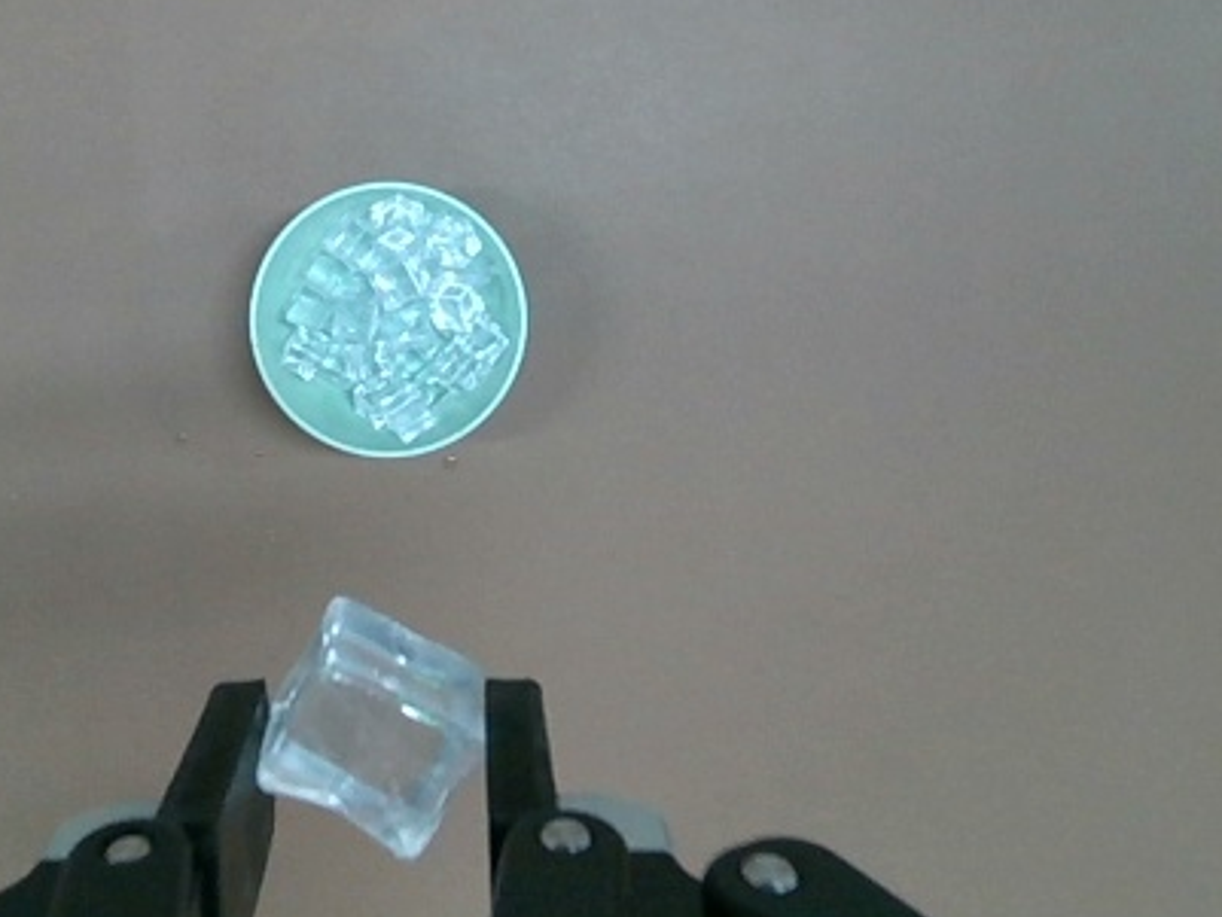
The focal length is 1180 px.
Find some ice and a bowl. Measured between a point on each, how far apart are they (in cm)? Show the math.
Ice: pixel (373, 738), depth ≈ 17.0 cm
Bowl: pixel (318, 409), depth ≈ 59.1 cm
Offset across the image ≈ 5.7 cm
Depth offset = 59.1 - 17.0 = 42.1 cm
Straight-line distance = √(offset across the image² + depth offset²) = √(5.7² + 42.1²) = 42.5 cm
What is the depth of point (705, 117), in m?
0.624
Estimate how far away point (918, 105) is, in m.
0.630
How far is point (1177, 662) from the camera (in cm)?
66.4
